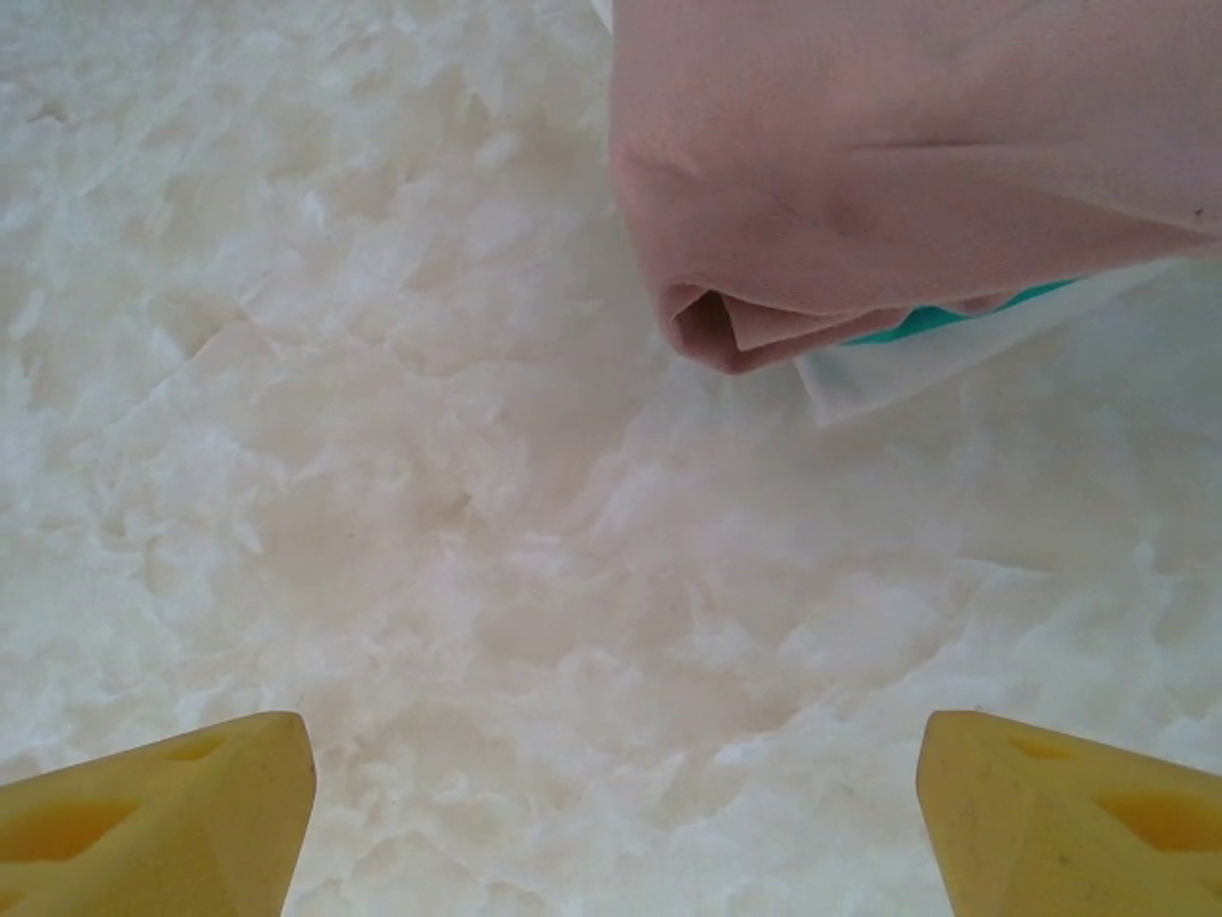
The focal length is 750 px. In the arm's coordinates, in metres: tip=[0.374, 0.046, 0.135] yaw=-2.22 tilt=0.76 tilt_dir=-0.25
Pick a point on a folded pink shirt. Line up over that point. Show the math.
Folded pink shirt: pixel (898, 174)
Spot straight below the gripper: (767, 692)
Offset right in the picture ≈ 0.042 m
Offset up in the picture ≈ 0.096 m
Picture right, in the arm's axes = (cos(yaw), sin(yaw)) = (cos(-2.22), sin(-2.22)) = (-0.605, -0.797)
Picture up, in the arm's axes = (-sin(yaw), cos(yaw)) = (0.797, -0.605)
Move = offset right * picture right + offset up * picture up = 0.042 * (-0.605, -0.797) + 0.096 * (0.797, -0.605) = (0.051, -0.092) m
Target = tip + move = (0.374, 0.046) + (0.051, -0.092) = (0.425, -0.046) m
Length of the move = sqrt(0.051^2 + (-0.092)^2) = 0.105 m
Lined up before moving (within 0.02 m)? 0.105 >= 0.02, so no
